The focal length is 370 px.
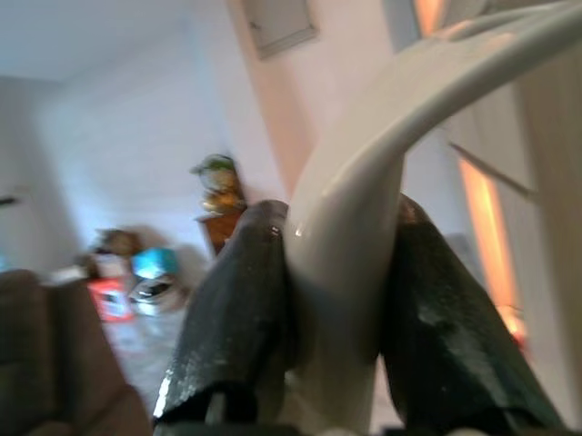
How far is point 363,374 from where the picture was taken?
7.6 centimetres

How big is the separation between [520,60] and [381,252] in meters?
0.062

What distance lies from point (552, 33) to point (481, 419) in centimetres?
8.9

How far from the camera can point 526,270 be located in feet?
2.913

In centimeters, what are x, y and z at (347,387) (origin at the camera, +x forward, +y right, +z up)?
(7.6, 1.2, -3.7)

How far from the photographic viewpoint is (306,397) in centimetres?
7.5

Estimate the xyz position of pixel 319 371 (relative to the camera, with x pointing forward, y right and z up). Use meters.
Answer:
(0.074, 0.006, -0.032)

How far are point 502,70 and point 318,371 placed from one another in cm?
8.1

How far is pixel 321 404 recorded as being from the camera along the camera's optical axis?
0.076 meters

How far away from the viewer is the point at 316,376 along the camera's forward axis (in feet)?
0.244

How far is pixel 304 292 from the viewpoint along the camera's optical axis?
6.8 centimetres

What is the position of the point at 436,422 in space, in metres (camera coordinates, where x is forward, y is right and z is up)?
(0.088, 0.035, -0.051)

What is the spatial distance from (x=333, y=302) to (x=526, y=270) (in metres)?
1.004

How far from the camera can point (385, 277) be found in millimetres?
67

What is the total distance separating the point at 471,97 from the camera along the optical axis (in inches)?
3.57

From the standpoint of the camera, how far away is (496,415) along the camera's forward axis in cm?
8.1
